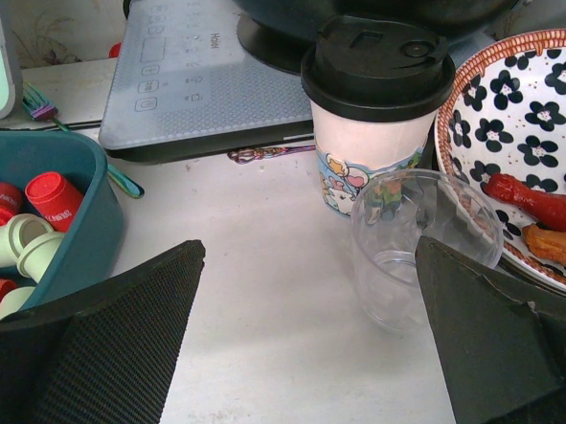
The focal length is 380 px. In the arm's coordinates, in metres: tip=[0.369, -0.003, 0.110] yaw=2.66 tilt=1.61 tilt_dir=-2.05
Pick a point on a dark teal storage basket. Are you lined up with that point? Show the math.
Dark teal storage basket: pixel (83, 261)
Spot straight below the gripper: (309, 349)
Error right in the image: about -0.129 m
Error up in the image: about 0.034 m
Image right, in the arm's axes = (cos(yaw), sin(yaw)) = (cos(2.66), sin(2.66)) = (-0.886, 0.463)
Image up, in the arm's axes = (-sin(yaw), cos(yaw)) = (-0.463, -0.886)
Move = error right * image right + error up * image up = -0.129 * (-0.886, 0.463) + 0.034 * (-0.463, -0.886) = (0.099, -0.090) m
Target = tip + move = (0.369, -0.003) + (0.099, -0.090) = (0.468, -0.093) m
Distance to move = sqrt(0.099^2 + (-0.090)^2) = 0.134 m
Lined up (within 0.02 m)? 0.134 >= 0.02, so no
